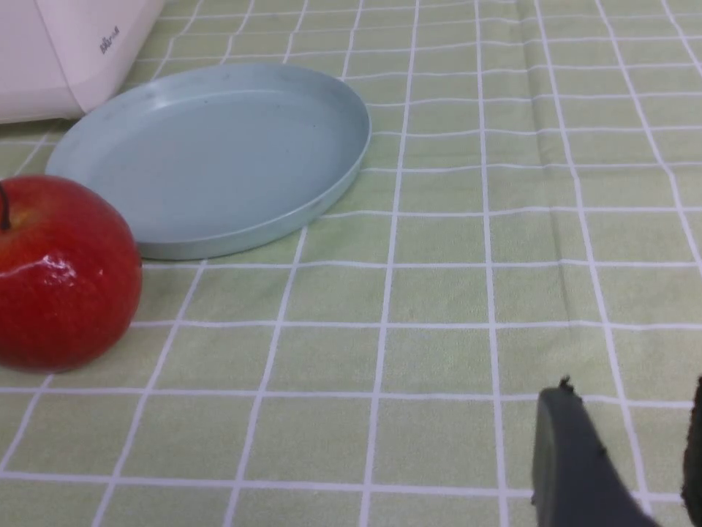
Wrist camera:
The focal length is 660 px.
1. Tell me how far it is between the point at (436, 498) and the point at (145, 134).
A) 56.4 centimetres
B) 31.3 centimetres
B) 31.3 centimetres
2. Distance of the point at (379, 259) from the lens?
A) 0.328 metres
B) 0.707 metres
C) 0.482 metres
A) 0.328 metres
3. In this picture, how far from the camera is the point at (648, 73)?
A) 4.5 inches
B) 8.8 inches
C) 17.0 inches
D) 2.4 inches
C) 17.0 inches
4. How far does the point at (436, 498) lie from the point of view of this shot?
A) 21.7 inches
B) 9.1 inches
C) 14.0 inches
B) 9.1 inches
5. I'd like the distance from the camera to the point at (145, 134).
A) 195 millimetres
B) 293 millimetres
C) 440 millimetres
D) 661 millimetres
C) 440 millimetres
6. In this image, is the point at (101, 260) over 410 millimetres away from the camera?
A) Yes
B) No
B) No
